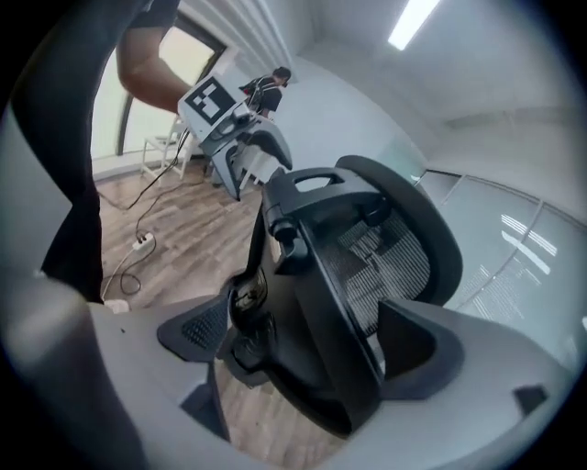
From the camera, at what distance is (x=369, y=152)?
1.924m

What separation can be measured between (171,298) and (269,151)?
1022 millimetres

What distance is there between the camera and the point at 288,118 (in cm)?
192.9

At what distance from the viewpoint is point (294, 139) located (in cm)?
208.1

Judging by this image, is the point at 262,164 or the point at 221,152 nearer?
the point at 221,152

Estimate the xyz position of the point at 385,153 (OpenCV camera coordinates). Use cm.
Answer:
(149.6, -129.0, 185.5)

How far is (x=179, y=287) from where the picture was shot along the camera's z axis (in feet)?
2.407

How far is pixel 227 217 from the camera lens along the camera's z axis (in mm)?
1480

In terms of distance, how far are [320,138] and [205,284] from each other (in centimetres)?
246.8

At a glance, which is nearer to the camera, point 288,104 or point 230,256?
point 230,256

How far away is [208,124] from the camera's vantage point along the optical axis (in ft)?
0.494

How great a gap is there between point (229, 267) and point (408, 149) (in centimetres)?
303.1

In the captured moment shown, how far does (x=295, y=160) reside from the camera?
7.404ft

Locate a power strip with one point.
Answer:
(140, 241)

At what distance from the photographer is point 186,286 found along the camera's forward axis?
2.522ft

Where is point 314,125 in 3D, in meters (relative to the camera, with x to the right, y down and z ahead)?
(0.316, -1.740, 1.914)

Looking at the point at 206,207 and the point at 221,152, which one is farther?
the point at 206,207

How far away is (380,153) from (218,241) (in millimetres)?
2613
